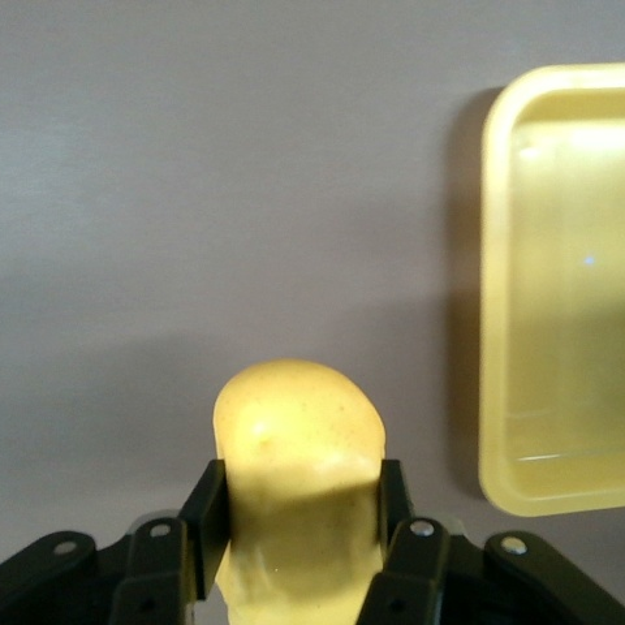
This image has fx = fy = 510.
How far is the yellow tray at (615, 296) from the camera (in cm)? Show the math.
True size ≈ 26.4 cm
Edges: (615, 64), (615, 505)
Size in pixels = 505 - 64 = 441 px
Distance from the camera = focal length · true size / size in pixels = 510 · 26.4 / 441 = 30.5 cm
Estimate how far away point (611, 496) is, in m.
0.325
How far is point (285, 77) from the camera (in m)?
0.272
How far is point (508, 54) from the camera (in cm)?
27.7
